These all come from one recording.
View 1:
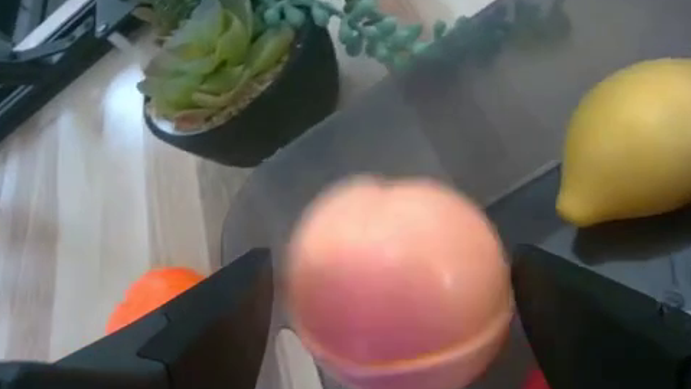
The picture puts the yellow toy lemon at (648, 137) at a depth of 126 mm.
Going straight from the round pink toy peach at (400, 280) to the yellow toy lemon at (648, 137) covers 89 mm.
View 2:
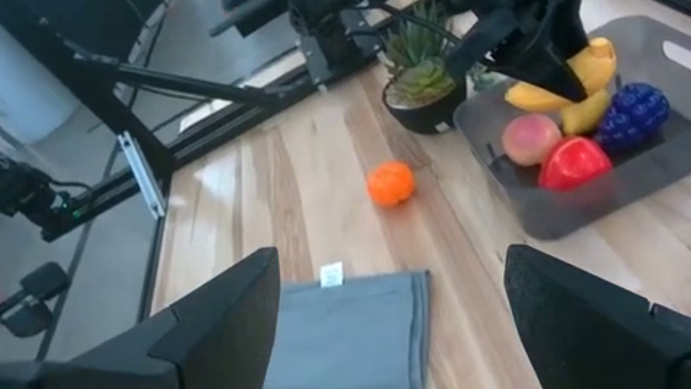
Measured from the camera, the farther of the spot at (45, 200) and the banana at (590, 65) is the spot at (45, 200).
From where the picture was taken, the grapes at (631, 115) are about 400 mm away.
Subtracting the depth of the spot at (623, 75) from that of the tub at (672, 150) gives -101 mm.
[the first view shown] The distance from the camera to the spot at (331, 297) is 89 mm.
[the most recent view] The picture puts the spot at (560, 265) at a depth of 91 mm.
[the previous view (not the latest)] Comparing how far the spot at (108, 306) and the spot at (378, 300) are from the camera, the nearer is the spot at (378, 300).
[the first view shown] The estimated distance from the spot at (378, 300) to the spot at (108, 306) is 246 mm.
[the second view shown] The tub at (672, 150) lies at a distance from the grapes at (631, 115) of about 55 mm.
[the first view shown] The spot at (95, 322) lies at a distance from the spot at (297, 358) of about 150 mm.
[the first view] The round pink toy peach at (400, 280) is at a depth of 87 mm.
